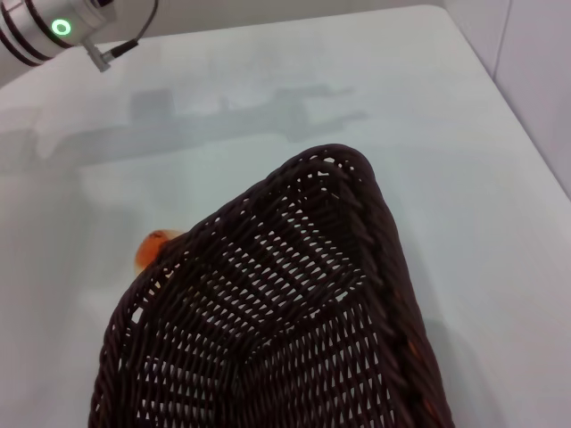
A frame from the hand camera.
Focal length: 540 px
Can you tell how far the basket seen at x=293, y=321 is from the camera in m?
0.390

